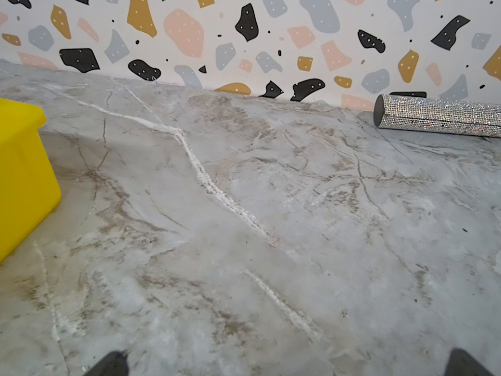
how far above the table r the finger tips 0.097 m
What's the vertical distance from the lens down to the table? 0.195 m
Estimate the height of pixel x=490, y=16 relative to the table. 0.118 m
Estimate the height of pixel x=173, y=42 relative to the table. 0.042 m
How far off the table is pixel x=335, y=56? 0.050 m
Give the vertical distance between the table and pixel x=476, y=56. 0.072 m
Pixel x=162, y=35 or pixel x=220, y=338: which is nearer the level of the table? Pixel x=220, y=338
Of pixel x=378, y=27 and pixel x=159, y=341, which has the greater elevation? Pixel x=378, y=27
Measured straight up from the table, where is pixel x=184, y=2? 0.092 m
